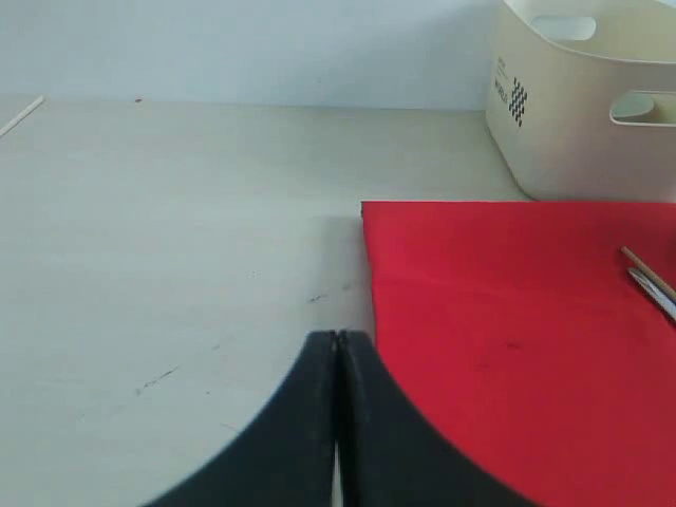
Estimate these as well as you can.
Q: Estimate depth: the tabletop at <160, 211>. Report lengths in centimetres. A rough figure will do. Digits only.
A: 47
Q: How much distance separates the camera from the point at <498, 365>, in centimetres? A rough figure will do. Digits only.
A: 32
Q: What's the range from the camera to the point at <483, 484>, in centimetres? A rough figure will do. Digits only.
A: 6
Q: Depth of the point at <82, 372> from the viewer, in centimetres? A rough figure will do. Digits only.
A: 32
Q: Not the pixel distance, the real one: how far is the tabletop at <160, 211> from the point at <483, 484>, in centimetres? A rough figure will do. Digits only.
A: 44
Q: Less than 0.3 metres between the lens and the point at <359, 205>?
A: No
